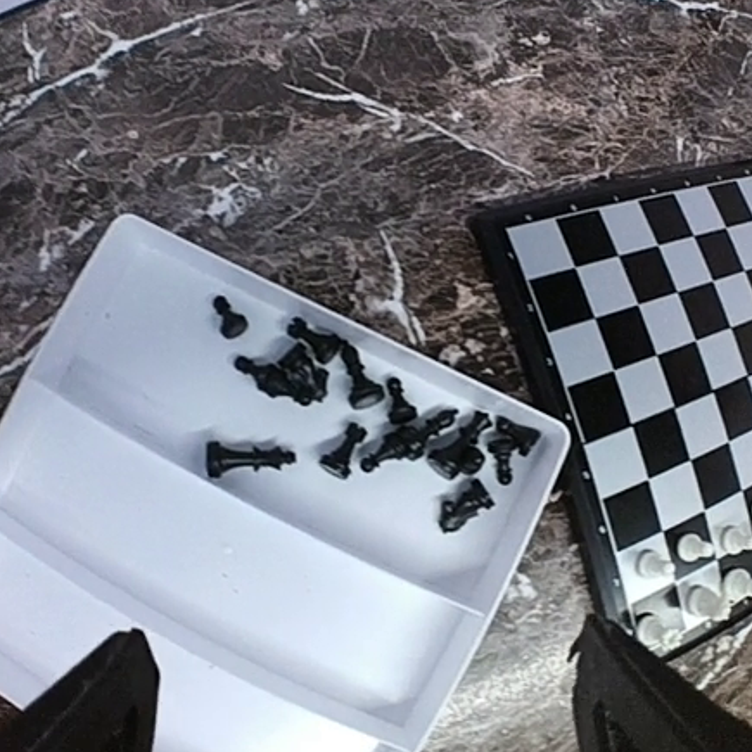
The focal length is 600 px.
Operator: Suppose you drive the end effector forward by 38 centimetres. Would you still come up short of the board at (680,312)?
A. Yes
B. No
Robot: B
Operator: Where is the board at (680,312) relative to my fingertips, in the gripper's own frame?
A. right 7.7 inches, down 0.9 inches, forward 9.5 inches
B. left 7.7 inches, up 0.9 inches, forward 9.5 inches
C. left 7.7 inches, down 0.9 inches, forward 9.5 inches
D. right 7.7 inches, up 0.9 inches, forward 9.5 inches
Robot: A
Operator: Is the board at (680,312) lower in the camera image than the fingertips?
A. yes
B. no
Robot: B
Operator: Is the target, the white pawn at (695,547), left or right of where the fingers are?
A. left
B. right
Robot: B
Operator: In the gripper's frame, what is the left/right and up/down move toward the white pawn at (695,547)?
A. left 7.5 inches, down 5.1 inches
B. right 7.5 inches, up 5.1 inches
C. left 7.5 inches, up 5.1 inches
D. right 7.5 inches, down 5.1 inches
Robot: D
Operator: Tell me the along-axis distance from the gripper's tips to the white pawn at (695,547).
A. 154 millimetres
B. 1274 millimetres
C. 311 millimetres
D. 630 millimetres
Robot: A
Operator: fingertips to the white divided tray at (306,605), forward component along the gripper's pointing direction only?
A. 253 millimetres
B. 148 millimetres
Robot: B
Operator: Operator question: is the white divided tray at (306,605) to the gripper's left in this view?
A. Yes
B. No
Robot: A
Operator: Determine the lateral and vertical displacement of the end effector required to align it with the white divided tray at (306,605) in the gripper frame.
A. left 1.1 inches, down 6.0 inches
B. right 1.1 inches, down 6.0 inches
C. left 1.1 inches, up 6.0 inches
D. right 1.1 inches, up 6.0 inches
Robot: A
